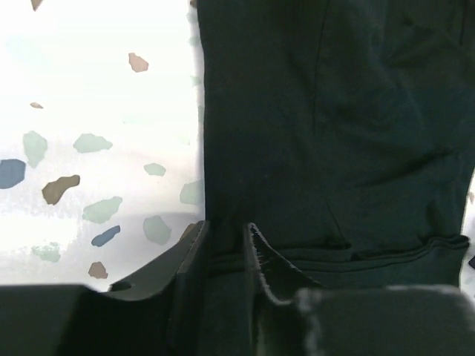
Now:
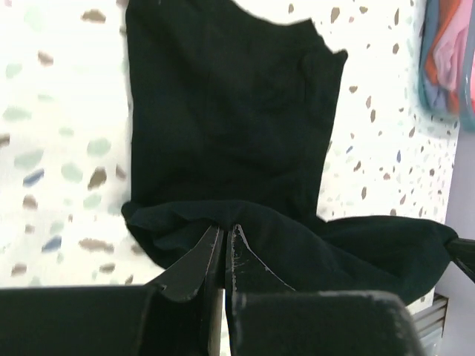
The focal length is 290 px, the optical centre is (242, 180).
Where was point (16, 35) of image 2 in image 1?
[104, 29]
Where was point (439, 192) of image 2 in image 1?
out of view
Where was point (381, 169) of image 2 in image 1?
out of view
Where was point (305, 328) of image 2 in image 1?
on the gripper
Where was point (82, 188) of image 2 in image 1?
hidden
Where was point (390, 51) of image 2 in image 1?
out of view
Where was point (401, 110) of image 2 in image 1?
out of view
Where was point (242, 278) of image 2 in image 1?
on the gripper
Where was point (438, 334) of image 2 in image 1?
out of view
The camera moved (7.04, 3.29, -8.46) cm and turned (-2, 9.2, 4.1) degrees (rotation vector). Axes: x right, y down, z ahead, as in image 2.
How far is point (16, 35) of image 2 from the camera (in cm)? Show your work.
Same point in image 1: (104, 29)
Lens distortion: small
Without the rotation = (104, 29) rotated by (2, -9.2, -4.1) degrees = (25, 13)
Shift in y = 13 - 35 = -22 px
Pixels from centre = 13 - 180 = -167 px
Depth = (focal length * move down - pixels from centre * move ahead) / shift = (290 * 3.29 - (-167) * (-8.46)) / (-22) = (954.1 - 1412.82) / (-22) = -458.72 / (-22) = 20.9 cm
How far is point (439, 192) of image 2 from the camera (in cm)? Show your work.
Same point in image 1: out of view, so can't triangulate
Depth by eye: about 58.5 cm
